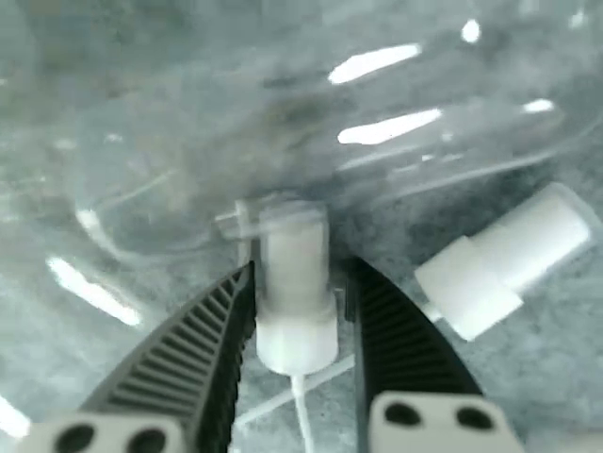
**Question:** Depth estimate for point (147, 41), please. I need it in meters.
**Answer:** 0.112 m

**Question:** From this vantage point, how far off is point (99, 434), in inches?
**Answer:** 2.8 in

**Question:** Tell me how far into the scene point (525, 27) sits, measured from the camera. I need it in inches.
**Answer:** 4.1 in

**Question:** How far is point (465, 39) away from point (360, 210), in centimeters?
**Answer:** 5.1 cm

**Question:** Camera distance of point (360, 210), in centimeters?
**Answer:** 12.4 cm

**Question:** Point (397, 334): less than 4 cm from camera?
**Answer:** no

